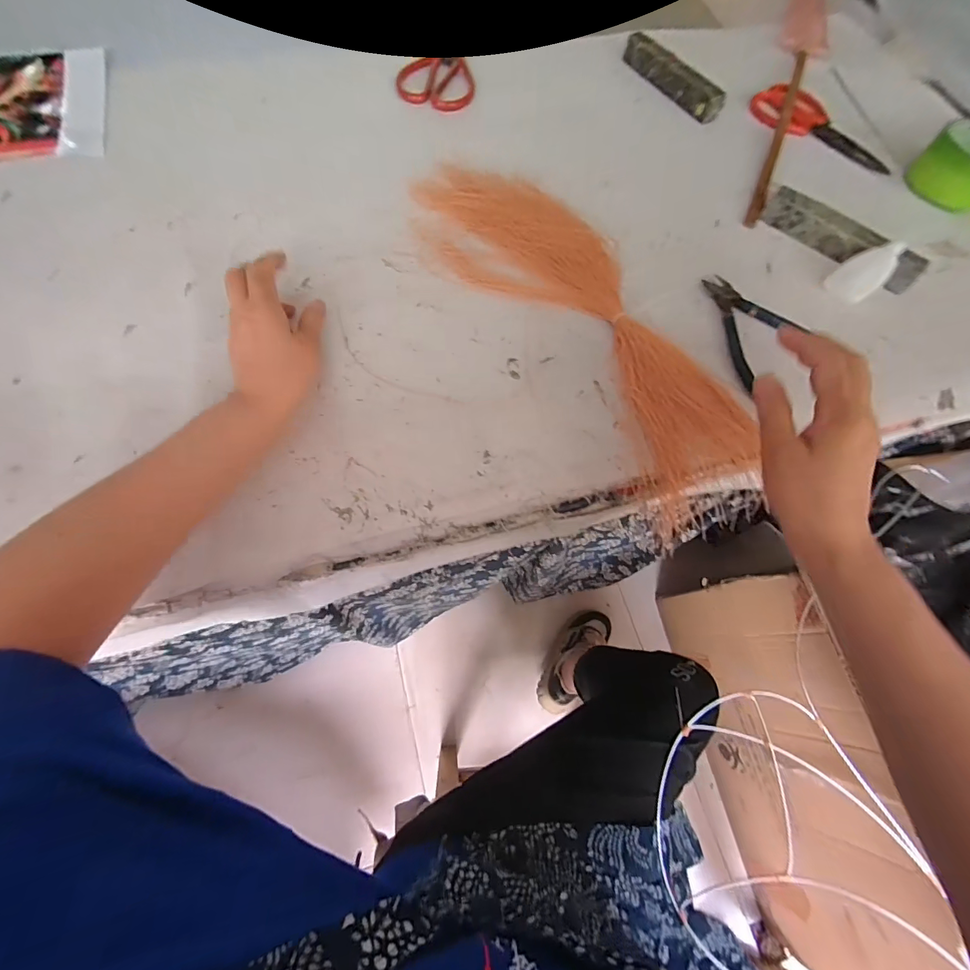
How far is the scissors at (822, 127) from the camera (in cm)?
58.2
